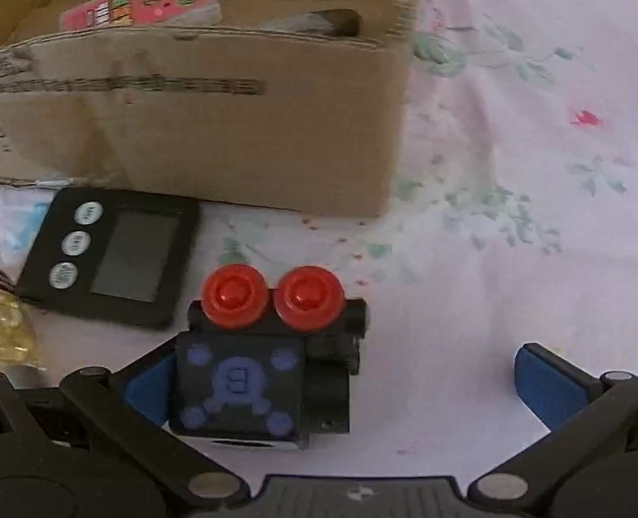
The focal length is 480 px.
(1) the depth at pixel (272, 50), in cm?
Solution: 11.3 centimeters
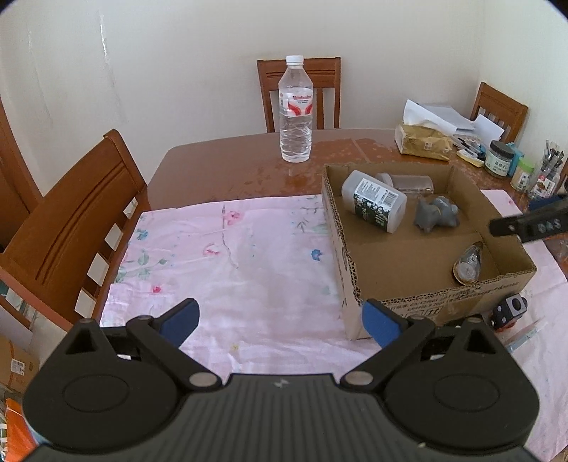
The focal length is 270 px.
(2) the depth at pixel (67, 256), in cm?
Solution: 33.2 centimeters
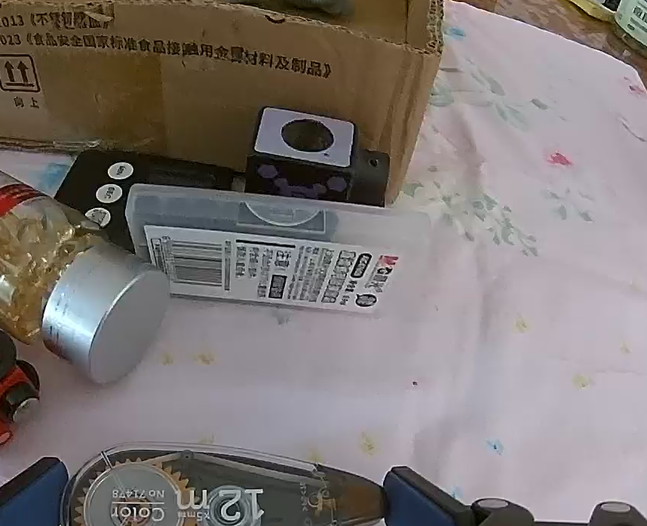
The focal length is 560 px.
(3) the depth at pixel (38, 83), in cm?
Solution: 20.1 centimeters
